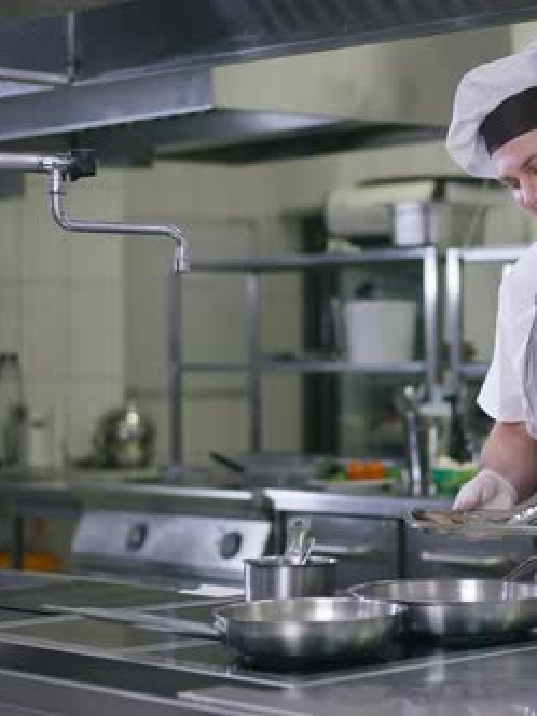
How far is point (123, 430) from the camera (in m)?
7.30
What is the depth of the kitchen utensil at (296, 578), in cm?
268.9
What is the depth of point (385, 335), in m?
6.23
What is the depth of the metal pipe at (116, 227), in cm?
269.3
